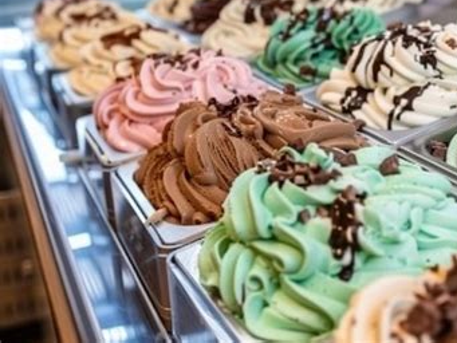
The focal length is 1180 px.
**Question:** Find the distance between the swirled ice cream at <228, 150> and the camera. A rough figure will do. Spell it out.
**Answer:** one hundred twenty-five centimetres

